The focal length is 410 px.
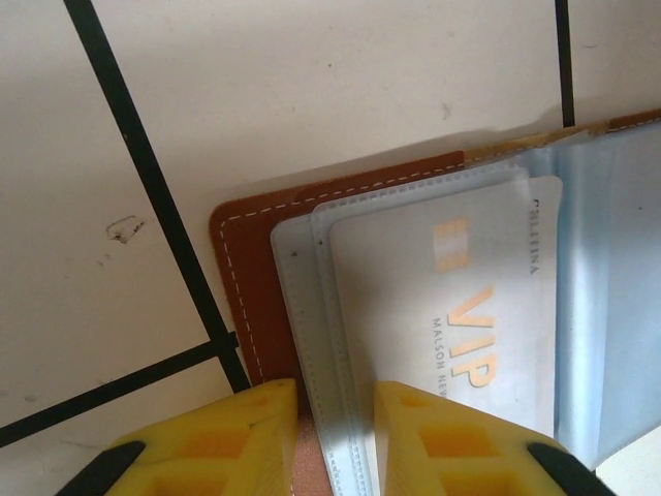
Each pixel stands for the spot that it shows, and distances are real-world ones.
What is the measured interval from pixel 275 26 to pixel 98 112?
0.04m

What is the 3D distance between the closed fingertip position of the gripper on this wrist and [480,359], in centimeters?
3.6

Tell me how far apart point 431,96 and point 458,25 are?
0.02 m

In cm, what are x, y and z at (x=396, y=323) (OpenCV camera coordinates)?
(1.5, 1.6, 8.9)

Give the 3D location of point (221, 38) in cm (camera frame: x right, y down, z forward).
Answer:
(-1.9, -3.8, 7.4)

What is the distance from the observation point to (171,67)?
0.07 metres

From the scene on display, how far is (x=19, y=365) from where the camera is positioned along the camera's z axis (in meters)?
0.08

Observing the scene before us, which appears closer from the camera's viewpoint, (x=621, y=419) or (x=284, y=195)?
(x=284, y=195)

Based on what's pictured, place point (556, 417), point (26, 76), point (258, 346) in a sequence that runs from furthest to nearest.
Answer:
point (556, 417) → point (258, 346) → point (26, 76)

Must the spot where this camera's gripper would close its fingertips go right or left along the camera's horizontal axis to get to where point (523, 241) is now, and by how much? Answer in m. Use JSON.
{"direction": "right", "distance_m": 0.043}

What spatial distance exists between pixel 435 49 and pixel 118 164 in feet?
0.23

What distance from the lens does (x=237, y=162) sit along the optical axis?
8.0 cm

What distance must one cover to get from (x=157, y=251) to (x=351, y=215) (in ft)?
0.13

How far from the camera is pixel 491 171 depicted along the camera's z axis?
3.47 inches

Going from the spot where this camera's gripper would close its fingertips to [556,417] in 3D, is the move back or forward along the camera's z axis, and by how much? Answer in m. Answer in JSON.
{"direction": "forward", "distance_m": 0.023}

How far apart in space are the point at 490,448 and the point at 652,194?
8.8 cm

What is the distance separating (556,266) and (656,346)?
5.4 cm

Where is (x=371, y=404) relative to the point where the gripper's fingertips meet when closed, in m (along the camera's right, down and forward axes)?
(0.008, 0.001, 0.000)

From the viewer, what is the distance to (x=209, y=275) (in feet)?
0.27

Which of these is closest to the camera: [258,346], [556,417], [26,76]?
[26,76]

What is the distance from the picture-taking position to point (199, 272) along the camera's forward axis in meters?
0.08

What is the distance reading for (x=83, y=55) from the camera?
2.65 inches

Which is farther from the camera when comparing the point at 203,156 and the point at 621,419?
the point at 621,419

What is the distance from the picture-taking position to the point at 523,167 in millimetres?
91

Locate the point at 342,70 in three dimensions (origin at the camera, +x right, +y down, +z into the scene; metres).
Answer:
(0.003, -0.036, 0.082)

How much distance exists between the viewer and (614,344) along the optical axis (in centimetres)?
11.5

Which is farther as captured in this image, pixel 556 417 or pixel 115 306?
pixel 556 417
